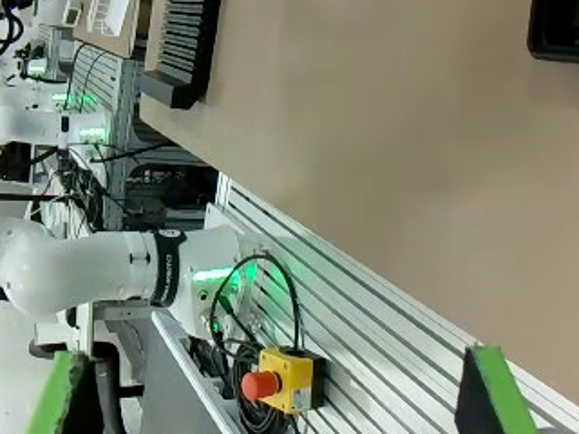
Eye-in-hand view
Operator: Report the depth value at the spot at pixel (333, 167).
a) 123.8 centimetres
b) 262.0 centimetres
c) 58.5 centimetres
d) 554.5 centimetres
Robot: c
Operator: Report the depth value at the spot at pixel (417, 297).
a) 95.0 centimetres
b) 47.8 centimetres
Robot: b
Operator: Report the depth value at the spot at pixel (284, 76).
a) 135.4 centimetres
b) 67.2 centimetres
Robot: b
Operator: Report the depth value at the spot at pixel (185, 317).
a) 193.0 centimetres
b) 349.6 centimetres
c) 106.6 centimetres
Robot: c
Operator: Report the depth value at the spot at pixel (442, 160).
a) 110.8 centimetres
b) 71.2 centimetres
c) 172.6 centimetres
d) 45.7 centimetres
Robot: d
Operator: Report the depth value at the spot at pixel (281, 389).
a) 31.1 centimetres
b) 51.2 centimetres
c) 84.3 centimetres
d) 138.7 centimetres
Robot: c
